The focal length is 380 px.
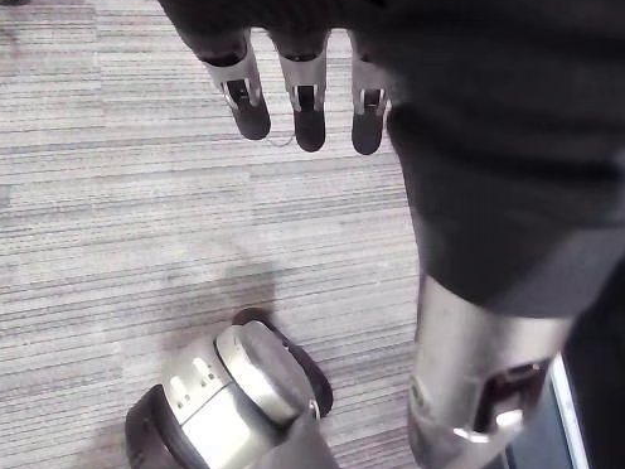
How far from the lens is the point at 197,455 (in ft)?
0.748

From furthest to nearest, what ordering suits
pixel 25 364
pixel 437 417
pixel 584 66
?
pixel 25 364
pixel 437 417
pixel 584 66

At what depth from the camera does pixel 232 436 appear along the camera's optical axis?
0.230 metres

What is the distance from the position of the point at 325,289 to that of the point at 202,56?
0.483 m

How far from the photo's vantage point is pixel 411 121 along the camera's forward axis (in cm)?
7.0

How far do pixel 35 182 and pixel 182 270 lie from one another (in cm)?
22.8

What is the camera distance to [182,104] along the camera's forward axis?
61.1 centimetres

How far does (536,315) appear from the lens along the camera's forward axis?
0.253 ft

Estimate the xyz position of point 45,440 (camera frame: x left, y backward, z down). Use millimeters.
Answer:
(331, -521, 258)

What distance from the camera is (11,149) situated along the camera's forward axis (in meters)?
0.576

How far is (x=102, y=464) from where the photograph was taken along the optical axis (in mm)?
522

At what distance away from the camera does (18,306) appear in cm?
54.4

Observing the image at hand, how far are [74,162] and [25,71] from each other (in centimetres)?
15.3

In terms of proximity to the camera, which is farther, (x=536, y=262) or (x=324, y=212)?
(x=324, y=212)

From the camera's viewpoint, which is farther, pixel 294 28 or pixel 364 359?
pixel 364 359

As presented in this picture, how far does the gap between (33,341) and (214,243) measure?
25.2 cm

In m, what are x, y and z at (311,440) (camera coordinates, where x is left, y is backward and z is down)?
(0.000, -0.238, 0.126)

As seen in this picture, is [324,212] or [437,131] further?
[324,212]

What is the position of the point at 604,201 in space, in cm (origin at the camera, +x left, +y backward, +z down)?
(-4.8, -5.9, -0.6)

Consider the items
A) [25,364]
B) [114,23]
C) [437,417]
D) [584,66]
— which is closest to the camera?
[584,66]

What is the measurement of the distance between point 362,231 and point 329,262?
0.237 ft

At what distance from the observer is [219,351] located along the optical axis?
24.3 cm

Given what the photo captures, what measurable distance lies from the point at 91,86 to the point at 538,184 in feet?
2.237
